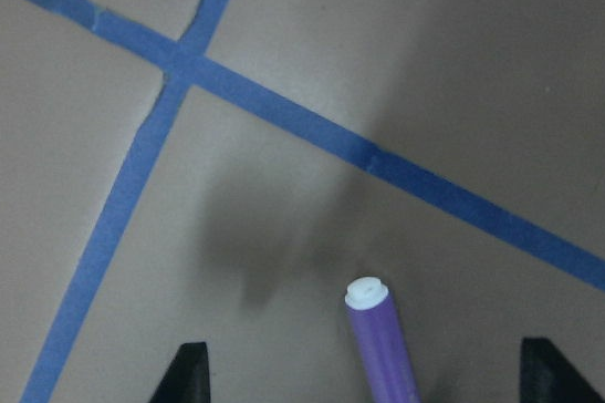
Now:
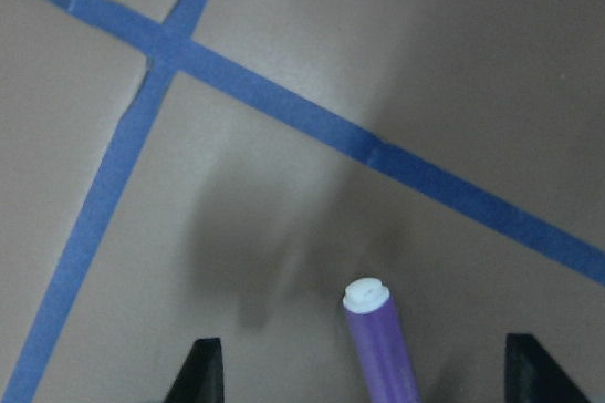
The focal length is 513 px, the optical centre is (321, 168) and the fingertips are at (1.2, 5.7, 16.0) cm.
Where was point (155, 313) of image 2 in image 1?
[168, 310]
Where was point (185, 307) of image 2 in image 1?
[196, 304]
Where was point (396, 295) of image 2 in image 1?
[395, 293]
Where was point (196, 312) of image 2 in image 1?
[206, 310]
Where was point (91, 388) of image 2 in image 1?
[107, 381]
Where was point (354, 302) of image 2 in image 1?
[355, 300]
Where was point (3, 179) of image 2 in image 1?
[29, 186]
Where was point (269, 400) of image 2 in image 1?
[274, 393]
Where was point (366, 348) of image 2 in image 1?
[367, 344]
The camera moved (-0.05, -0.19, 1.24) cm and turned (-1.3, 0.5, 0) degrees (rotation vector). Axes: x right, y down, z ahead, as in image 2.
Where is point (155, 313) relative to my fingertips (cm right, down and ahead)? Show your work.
In image 1: (168, 310)
Lens distortion: small
With the camera's turn undone = (168, 310) rotated by (1.3, -0.5, 0) degrees = (164, 298)
Parallax in y = 298 − 313 = -15 px
Pixels from centre = 298 − 168 = 130 px
Depth = (focal length × move down − pixels from centre × move ahead) ÷ parallax = (513 × (-0.19) − 130 × 1.24) ÷ (-15) = (-97.47 − 161.2) ÷ (-15) = -258.67 ÷ (-15) = 17.2 cm
Right of the camera = (x − centre x) × depth ÷ focal length = (155 − 321) × 17.2 ÷ 513 = -5.6 cm
Down from the camera = (y − centre y) × depth ÷ focal length = (313 − 168) × 17.2 ÷ 513 = 4.9 cm
From the fingertips = (right, down, depth) − fingertips = (-5.6, 4.9, 17.2) − (1.2, 5.7, 16.0) = (-6.8, -0.8, 1.2) cm
Would the fingertips close on that exact spot? no
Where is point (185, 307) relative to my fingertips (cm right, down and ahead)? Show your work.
In image 1: (196, 304)
Lens distortion: small
With the camera's turn undone = (196, 304) rotated by (1.3, -0.5, 0) degrees = (192, 292)
Parallax in y = 292 − 307 = -15 px
Pixels from centre = 292 − 168 = 124 px
Depth = (focal length × move down − pixels from centre × move ahead) ÷ parallax = (513 × (-0.19) − 124 × 1.24) ÷ (-15) = (-97.47 − 153.76) ÷ (-15) = -251.23 ÷ (-15) = 16.7 cm
Right of the camera = (x − centre x) × depth ÷ focal length = (185 − 321) × 16.7 ÷ 513 = -4.4 cm
Down from the camera = (y − centre y) × depth ÷ focal length = (307 − 168) × 16.7 ÷ 513 = 4.5 cm
From the fingertips = (right, down, depth) − fingertips = (-4.4, 4.5, 16.7) − (1.2, 5.7, 16.0) = (-5.6, -1.2, 0.7) cm
Would the fingertips close on that exact spot? no
